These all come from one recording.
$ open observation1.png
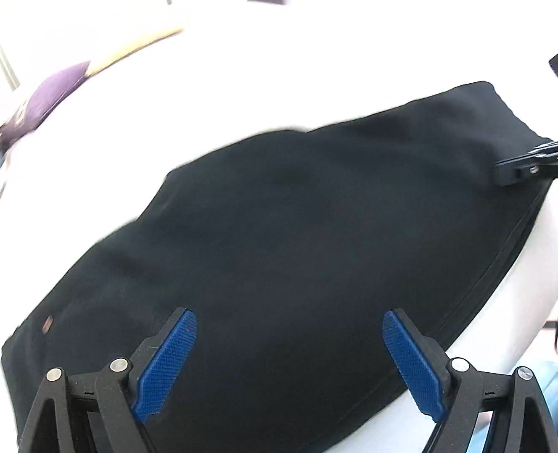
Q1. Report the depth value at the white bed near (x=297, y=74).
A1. 0.395m.

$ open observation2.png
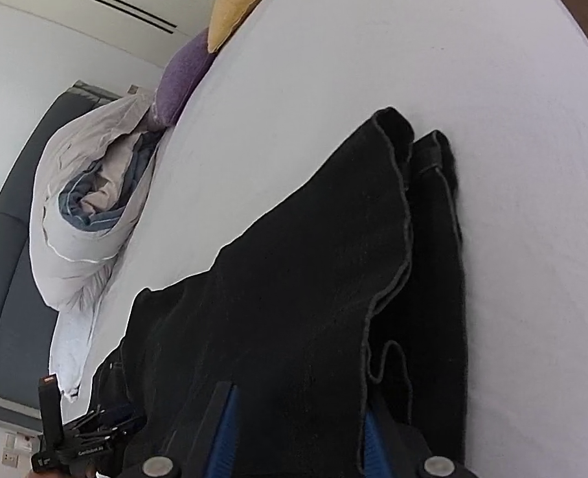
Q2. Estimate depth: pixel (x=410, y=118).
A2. 0.240m.

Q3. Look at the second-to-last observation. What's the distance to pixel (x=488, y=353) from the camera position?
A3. 0.136m.

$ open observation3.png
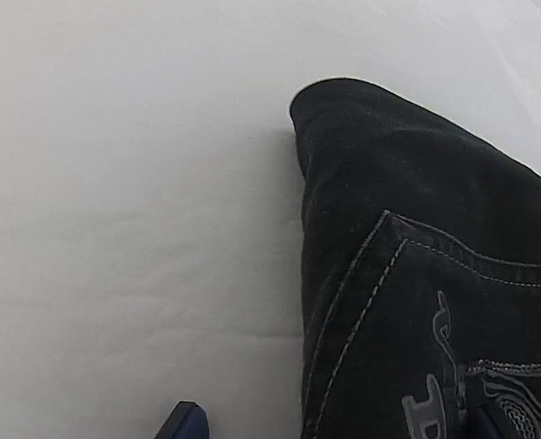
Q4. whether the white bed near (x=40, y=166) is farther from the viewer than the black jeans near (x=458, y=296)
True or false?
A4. True.

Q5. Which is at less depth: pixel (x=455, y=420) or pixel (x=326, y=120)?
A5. Pixel (x=455, y=420).

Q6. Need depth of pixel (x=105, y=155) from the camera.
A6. 0.155m.

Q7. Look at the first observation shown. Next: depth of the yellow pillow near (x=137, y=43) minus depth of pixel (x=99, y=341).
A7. 0.542m.

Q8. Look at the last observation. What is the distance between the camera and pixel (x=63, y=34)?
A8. 0.198m.

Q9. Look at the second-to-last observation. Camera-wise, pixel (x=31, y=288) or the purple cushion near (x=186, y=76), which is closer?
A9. The purple cushion near (x=186, y=76).

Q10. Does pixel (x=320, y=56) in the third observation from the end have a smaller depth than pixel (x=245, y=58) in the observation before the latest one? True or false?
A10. True.

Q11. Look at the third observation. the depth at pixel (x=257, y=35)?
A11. 0.233m.

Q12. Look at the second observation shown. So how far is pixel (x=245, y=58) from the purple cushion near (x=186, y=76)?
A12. 0.516m.

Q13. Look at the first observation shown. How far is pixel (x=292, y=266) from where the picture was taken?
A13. 0.179m.

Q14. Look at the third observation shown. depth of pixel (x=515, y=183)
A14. 0.149m.

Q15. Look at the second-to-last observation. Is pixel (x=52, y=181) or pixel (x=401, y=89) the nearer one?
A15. Pixel (x=401, y=89).

